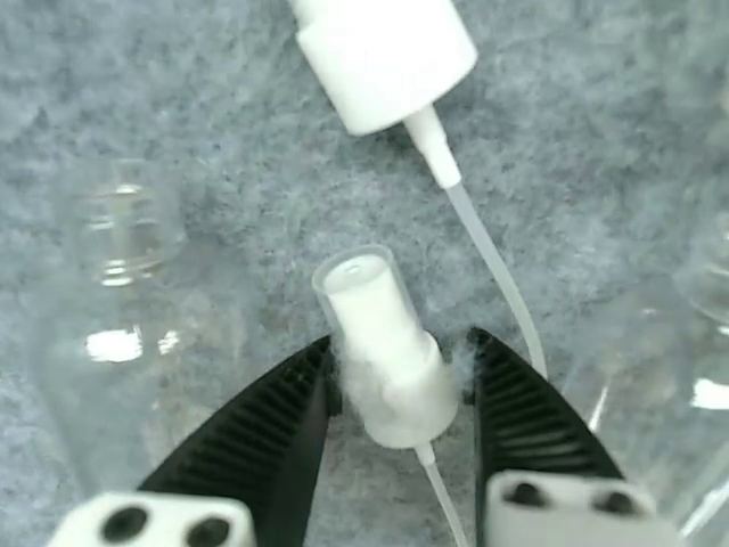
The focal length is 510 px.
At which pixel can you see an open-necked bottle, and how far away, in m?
(119,228), 0.112 m

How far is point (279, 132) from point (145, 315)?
5.8 centimetres

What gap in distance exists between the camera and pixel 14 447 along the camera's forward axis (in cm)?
15.3

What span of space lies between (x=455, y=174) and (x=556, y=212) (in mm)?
25

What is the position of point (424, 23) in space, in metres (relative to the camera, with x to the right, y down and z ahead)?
(0.009, -0.036, 0.074)

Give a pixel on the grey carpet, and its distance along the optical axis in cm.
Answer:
(594, 103), 9.3 cm

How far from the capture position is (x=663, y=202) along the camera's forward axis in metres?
0.10

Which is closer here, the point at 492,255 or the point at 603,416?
the point at 492,255

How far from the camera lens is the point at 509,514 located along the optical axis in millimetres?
73

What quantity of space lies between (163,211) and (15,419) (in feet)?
0.29

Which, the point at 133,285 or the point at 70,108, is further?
the point at 133,285

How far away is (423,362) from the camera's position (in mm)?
112

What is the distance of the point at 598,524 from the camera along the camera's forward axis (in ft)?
0.23

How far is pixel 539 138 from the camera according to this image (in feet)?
0.32

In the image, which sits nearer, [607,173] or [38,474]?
[607,173]

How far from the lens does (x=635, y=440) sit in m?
0.14

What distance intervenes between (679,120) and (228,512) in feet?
0.33

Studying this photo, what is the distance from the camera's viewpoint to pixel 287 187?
10.5 centimetres

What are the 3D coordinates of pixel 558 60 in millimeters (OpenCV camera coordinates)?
(34, -37, 90)
